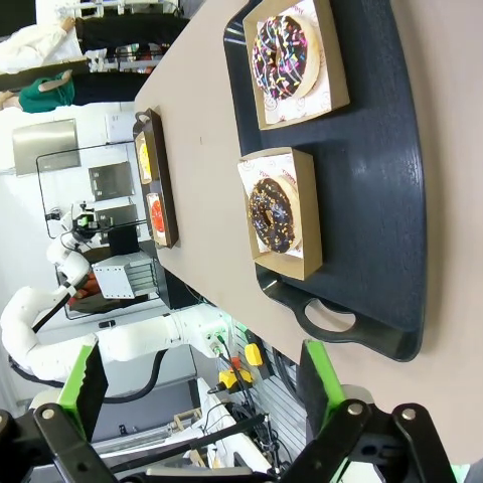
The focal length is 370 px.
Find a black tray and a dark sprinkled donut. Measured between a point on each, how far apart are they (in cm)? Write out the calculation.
Black tray: at (363, 145), depth ≈ 30.4 cm
Dark sprinkled donut: at (269, 205), depth ≈ 43.3 cm
Offset in the image plane ≈ 7.9 cm
Depth offset = 43.3 - 30.4 = 12.9 cm
Distance = sqrt(offset in the image plane^2 + depth offset^2) = sqrt(7.9^2 + 12.9^2) = 15.1 cm
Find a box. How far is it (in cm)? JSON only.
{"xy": [327, 96], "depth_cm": 29.8}
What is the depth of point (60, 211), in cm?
404.6
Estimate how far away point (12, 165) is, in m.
3.80
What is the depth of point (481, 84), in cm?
17.6
